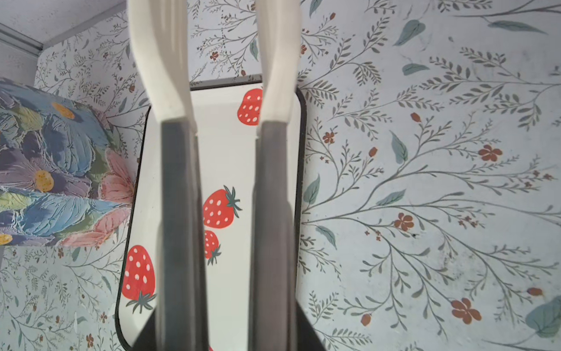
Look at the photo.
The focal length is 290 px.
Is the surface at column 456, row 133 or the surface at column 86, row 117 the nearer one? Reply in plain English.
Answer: Looks like the surface at column 456, row 133.
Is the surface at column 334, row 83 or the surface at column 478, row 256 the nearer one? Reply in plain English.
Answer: Looks like the surface at column 478, row 256.
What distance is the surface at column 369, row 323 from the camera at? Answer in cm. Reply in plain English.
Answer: It's about 31.3 cm away.
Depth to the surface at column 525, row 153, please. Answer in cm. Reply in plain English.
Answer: Estimated at 28.3 cm.
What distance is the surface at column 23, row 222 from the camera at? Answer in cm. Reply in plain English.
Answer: It's roughly 32.0 cm from the lens.
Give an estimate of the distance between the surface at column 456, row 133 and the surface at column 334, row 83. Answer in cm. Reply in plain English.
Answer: Best guess: 12.6 cm.
